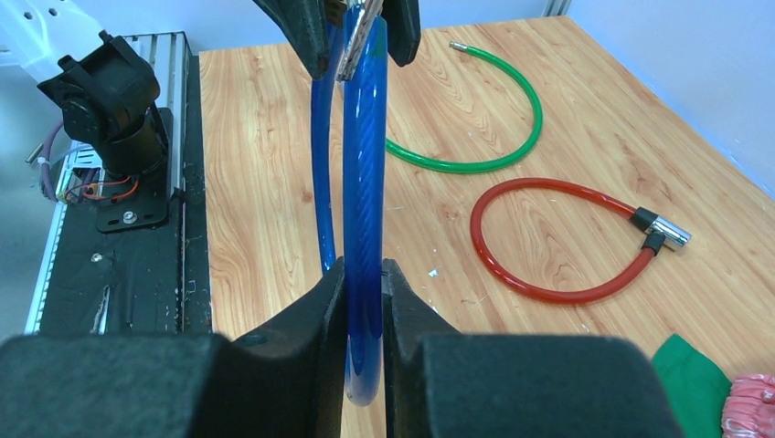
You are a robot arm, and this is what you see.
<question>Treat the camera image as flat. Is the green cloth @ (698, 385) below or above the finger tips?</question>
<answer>below</answer>
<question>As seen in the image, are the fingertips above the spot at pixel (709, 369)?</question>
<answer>yes</answer>
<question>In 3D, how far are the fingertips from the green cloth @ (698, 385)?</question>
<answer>0.389 m</answer>
